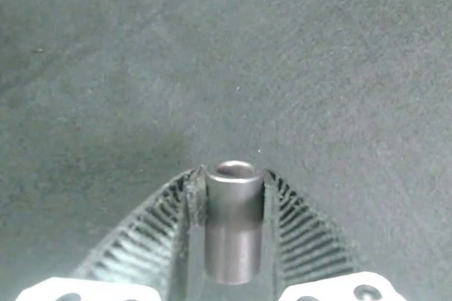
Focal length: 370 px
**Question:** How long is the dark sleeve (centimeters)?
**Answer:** 4.2 cm

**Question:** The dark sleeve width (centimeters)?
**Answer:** 1.9 cm

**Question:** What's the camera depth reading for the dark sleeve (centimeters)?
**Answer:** 12.4 cm

